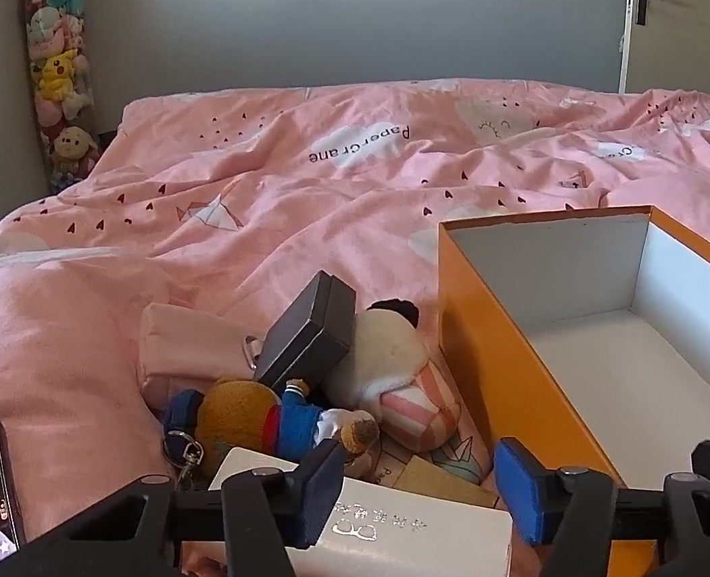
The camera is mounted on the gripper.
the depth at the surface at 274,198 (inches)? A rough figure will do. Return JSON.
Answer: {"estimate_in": 25}
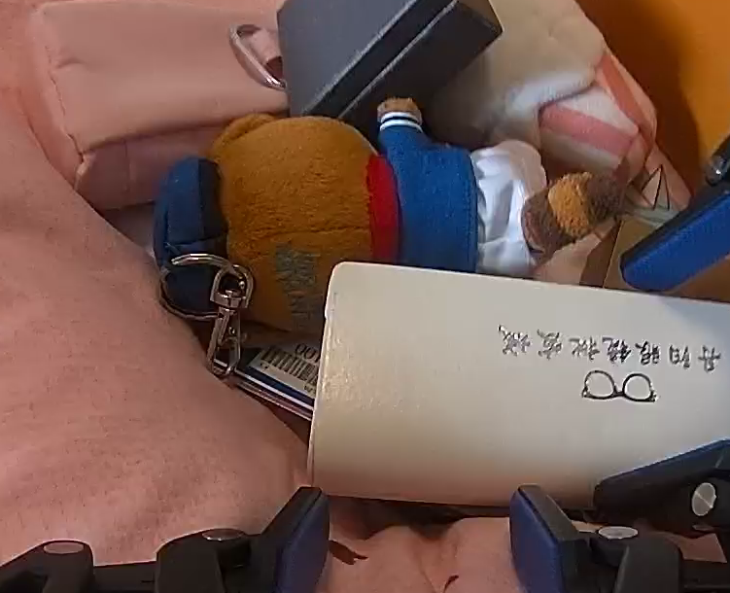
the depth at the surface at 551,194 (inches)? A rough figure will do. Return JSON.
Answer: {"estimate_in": 8}
